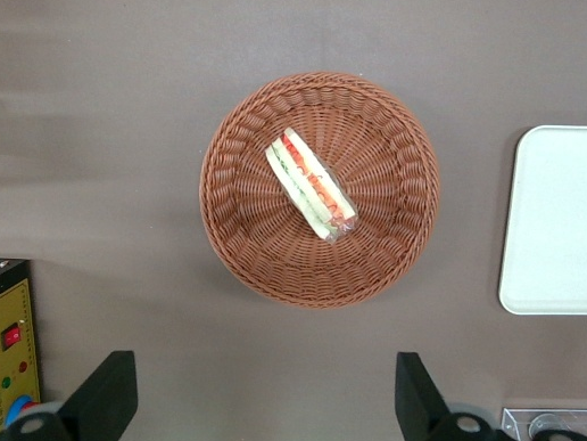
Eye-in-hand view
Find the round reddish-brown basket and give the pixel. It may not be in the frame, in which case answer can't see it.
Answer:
233,236
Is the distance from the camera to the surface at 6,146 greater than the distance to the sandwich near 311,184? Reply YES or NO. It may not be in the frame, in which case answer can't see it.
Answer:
YES
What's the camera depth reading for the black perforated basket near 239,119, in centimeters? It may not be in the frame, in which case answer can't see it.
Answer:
can't see it
